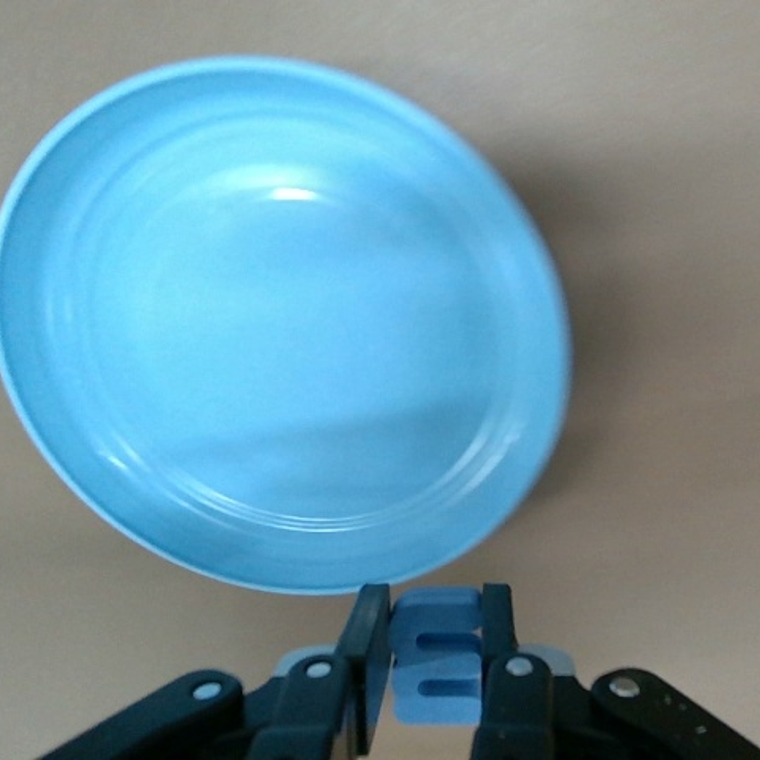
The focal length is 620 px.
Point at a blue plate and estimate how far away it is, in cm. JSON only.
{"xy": [279, 328], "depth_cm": 22.7}
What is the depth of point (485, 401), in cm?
23.6
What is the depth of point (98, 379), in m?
0.228
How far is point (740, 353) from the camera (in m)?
0.239
